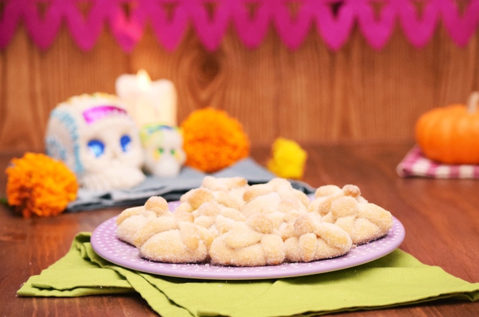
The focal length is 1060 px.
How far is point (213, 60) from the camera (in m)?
1.60
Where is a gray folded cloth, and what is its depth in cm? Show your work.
Pixel: (172, 187)
Opposite edges: (68, 205), (312, 187)
Apparent size = sqrt((312 - 68)^2 + (205 - 187)^2) = 245 px
Physical size ≈ 28.2 cm
Distance = focal length * physical size / apparent size = 1060 * 28.2 / 245 = 122.0 cm
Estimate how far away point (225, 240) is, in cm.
89.1
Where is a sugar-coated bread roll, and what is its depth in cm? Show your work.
Pixel: (249, 244)
Opposite edges: (209, 252), (281, 238)
Apparent size = sqrt((281 - 209)^2 + (252 - 238)^2) = 73 px
Physical size ≈ 6.1 cm
Distance = focal length * physical size / apparent size = 1060 * 6.1 / 73 = 88.6 cm
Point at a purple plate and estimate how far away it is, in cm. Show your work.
Pixel: (237, 273)
Opposite edges: (93, 249), (394, 249)
Apparent size = 394 - 93 = 301 px
Physical size ≈ 25.4 cm
Distance = focal length * physical size / apparent size = 1060 * 25.4 / 301 = 89.4 cm
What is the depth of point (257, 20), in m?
1.56
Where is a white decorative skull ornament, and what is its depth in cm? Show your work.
Pixel: (96, 141)
Opposite edges: (60, 104), (137, 183)
Apparent size = sqrt((137 - 60)^2 + (183 - 104)^2) = 110 px
Physical size ≈ 13.1 cm
Distance = focal length * physical size / apparent size = 1060 * 13.1 / 110 = 126.2 cm
